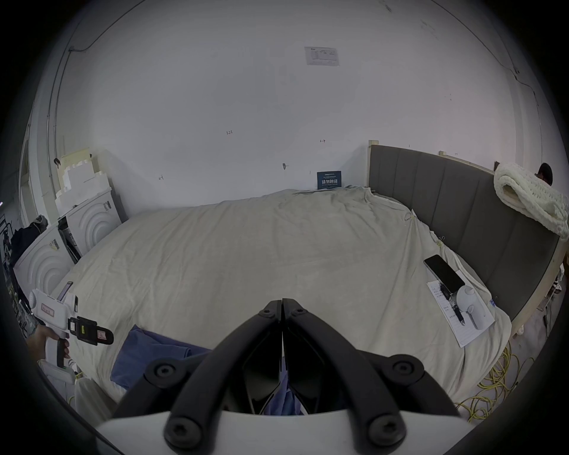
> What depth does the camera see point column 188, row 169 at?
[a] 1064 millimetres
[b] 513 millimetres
[a] 1064 millimetres
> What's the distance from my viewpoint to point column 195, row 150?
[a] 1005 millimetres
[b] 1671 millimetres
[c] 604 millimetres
[a] 1005 millimetres
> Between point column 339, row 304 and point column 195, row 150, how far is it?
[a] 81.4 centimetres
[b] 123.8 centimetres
[b] 123.8 centimetres
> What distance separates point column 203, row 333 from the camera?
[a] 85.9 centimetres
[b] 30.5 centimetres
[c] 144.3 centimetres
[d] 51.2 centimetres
[b] 30.5 centimetres
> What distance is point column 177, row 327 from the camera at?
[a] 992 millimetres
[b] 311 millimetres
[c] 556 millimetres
[b] 311 millimetres
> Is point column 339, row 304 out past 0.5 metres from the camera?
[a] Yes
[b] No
[b] No
